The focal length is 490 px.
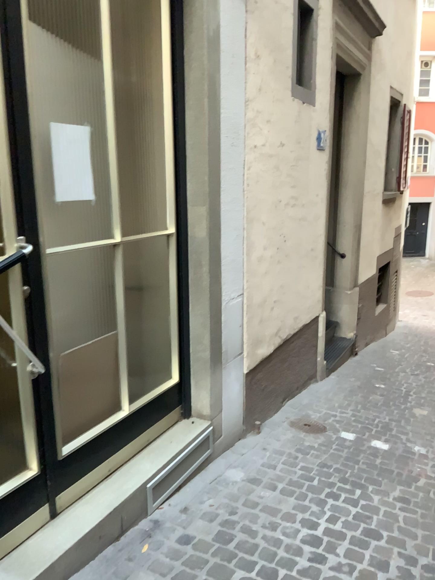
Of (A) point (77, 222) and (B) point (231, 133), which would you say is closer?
(A) point (77, 222)

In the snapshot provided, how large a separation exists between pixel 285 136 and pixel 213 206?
1.10 meters

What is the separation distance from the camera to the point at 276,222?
339 centimetres

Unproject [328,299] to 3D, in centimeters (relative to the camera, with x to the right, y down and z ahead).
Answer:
(108, 15, 470)

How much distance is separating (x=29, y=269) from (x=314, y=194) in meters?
3.00

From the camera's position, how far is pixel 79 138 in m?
2.00

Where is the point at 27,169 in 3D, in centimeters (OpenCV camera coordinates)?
(-67, -40, 172)

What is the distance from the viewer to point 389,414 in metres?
3.95

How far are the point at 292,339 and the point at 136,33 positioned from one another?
2.49 m

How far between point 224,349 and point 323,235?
2.05 m

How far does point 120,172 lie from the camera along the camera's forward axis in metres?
2.71

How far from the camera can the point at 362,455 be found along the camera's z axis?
316 cm

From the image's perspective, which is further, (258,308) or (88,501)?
(258,308)

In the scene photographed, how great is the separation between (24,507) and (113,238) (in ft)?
3.79

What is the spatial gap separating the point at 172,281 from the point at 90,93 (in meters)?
1.03

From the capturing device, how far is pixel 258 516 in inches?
93.8

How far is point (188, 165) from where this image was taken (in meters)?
2.54

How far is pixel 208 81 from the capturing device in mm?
2547

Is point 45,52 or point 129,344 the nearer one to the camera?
point 45,52

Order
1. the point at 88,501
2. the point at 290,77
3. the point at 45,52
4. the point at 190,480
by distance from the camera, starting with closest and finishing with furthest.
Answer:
the point at 45,52 < the point at 88,501 < the point at 190,480 < the point at 290,77

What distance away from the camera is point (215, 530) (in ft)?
7.38

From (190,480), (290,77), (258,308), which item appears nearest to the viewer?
(190,480)

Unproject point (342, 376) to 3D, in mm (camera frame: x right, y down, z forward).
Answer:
(1269, 935, 4906)
